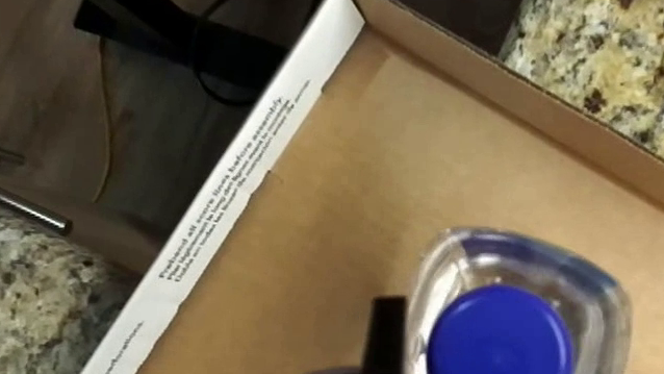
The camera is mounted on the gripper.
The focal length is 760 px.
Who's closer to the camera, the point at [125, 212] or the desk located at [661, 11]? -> The desk located at [661, 11]
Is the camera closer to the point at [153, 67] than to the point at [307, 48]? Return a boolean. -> False
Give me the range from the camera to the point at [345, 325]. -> ~0.338 m
